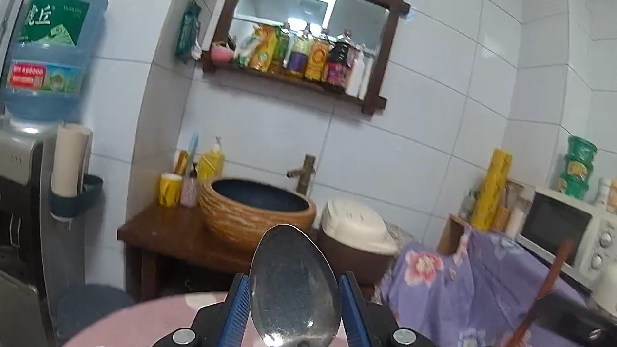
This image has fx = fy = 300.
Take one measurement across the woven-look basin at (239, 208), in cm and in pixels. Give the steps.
Real size ≈ 33.4 cm
Edges: (199, 203), (307, 228)
Size in pixels = √((307 − 199)² + (228 − 203)²) = 111 px
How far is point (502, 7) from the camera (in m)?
1.027
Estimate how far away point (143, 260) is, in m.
0.822
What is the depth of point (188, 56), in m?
0.841
